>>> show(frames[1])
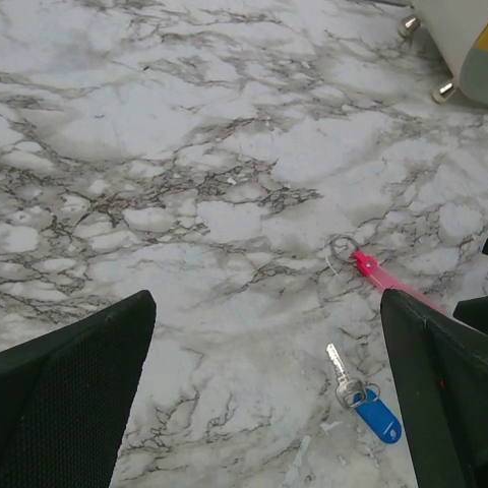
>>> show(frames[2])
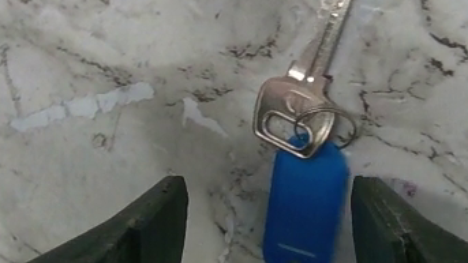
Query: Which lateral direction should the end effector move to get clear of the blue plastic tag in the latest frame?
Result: Left
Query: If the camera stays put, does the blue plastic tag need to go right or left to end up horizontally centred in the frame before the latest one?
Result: Left
